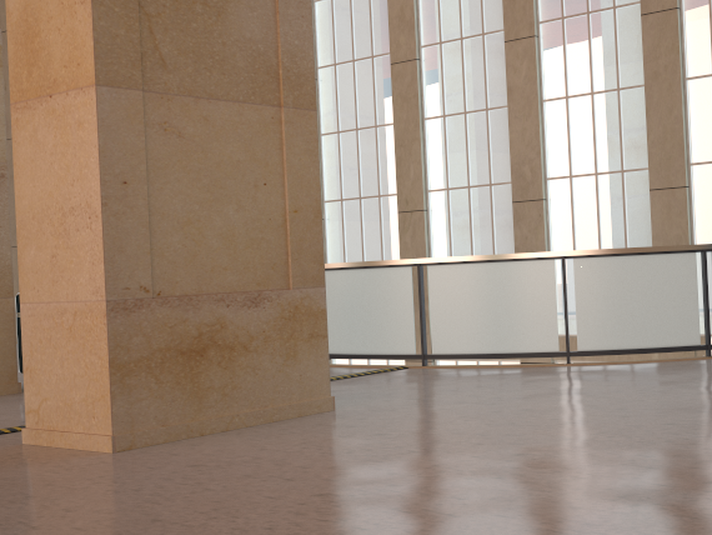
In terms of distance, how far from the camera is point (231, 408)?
11.9 meters

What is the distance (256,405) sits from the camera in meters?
12.2

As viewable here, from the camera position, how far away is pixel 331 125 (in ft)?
90.6

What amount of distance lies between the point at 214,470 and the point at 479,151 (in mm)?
16234

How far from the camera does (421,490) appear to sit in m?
8.06

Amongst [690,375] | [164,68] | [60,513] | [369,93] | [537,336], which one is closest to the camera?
[60,513]

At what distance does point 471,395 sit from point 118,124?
5497 millimetres

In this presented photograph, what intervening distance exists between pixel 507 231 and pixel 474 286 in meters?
6.95

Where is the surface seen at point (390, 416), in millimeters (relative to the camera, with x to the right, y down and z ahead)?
(383, 1642, 12181)

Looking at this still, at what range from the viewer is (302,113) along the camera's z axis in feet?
42.3

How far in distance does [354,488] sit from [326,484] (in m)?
0.30

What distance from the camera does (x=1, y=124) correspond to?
57.3 feet

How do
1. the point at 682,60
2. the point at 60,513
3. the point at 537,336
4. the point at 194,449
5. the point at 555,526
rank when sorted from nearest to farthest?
the point at 555,526 < the point at 60,513 < the point at 194,449 < the point at 537,336 < the point at 682,60

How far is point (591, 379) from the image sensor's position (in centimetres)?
1474

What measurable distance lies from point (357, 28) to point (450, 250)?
19.9ft

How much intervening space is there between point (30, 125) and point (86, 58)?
1140mm

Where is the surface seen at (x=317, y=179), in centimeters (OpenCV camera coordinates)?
(-44, -103, 1303)

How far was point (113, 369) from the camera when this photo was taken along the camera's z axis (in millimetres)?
10854

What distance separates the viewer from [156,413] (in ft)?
36.8

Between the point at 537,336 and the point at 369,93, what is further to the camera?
the point at 369,93

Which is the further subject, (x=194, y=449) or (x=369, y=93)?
(x=369, y=93)

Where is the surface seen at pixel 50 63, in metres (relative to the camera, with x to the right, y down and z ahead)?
(-3.03, -2.04, 11.31)

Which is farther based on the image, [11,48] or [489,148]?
[489,148]
